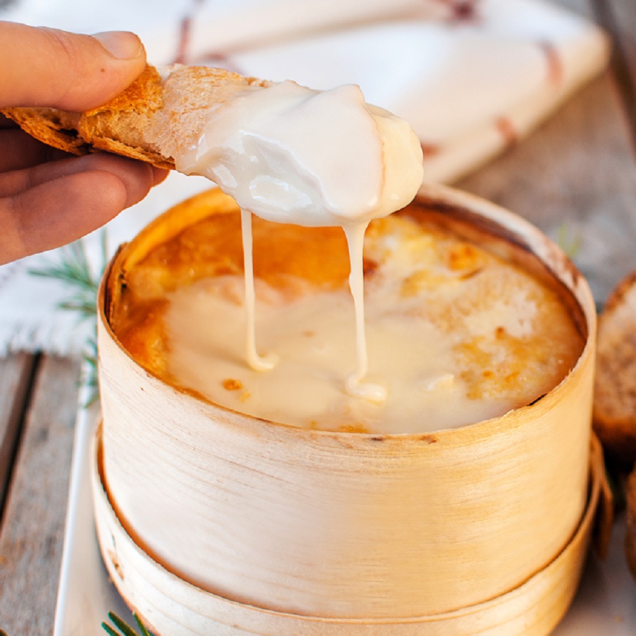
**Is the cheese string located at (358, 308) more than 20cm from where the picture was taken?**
Yes.

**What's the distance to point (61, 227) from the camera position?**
Approx. 31.0cm.

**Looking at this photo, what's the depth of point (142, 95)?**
Approx. 30.3cm.

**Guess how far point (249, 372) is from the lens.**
Approx. 30.7cm.

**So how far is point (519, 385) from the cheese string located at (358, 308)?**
Approx. 4.3cm.

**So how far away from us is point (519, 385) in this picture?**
Approx. 30.4cm.

